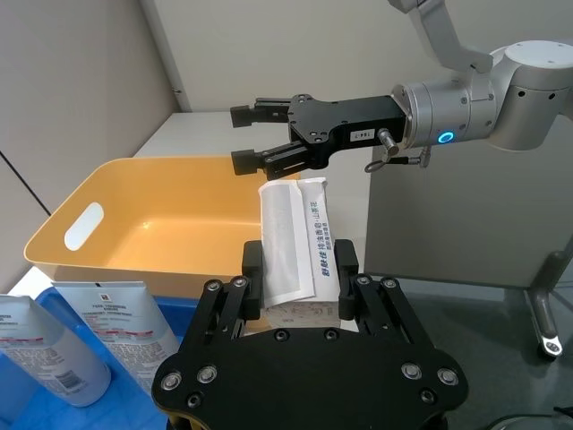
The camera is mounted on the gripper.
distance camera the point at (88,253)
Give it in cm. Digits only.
47.5
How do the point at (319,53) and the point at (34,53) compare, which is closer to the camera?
point at (34,53)
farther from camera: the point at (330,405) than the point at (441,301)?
No
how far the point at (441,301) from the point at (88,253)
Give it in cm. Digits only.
113.8
